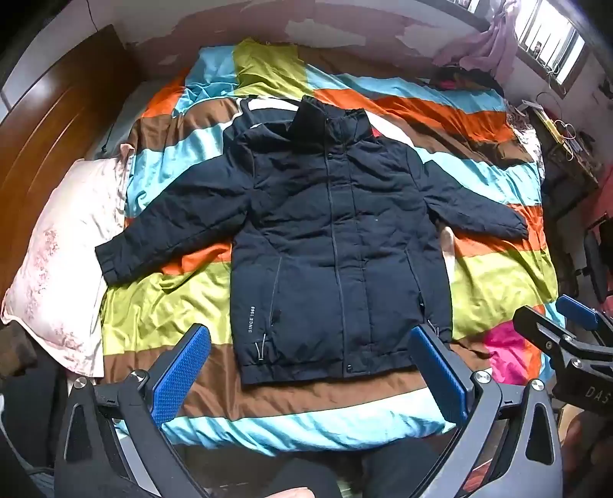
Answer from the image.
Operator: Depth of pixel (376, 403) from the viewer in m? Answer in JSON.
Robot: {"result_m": 0.426}
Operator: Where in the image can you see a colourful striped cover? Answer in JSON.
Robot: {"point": [498, 276]}
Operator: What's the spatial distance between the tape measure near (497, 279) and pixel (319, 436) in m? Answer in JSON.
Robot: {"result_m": null}
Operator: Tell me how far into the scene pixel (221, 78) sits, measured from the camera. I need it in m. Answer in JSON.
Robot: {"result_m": 0.664}
